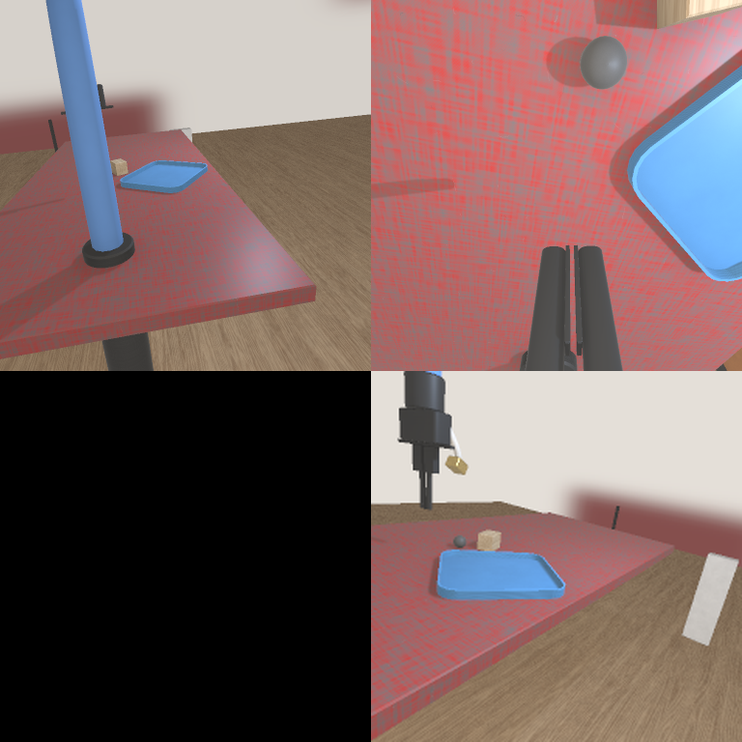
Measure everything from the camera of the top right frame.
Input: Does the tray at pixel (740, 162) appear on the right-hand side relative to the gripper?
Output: yes
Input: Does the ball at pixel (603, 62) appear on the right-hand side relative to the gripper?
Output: yes
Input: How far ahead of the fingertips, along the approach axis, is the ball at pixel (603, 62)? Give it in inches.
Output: 2.6in more.
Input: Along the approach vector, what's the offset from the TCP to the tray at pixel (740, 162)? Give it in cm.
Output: Around 9.4cm to go.
